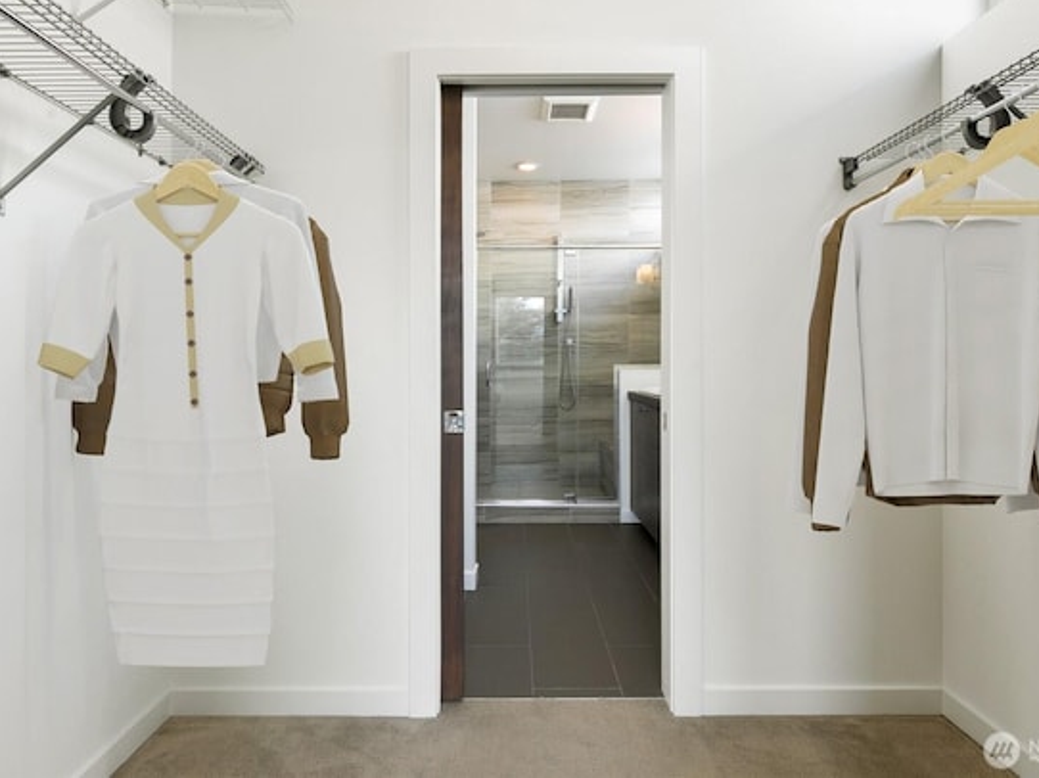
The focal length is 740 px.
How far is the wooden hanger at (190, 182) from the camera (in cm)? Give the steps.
Opposite edges: (152, 191), (219, 185)
Actual span ~ 14.4 cm
Apparent span = sqrt((219 - 152)**2 + (191 - 185)**2) = 67 px
Distance from the camera = focal length * actual span / apparent span = 740 * 14.4 / 67 = 159.0 cm
